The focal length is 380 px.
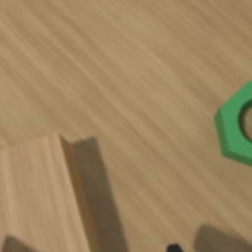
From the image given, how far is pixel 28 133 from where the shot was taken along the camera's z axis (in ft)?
0.680

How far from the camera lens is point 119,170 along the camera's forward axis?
0.200 meters

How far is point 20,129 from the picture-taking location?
0.683 ft

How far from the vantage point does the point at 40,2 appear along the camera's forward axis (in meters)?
0.226

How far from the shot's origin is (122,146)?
20.2 centimetres
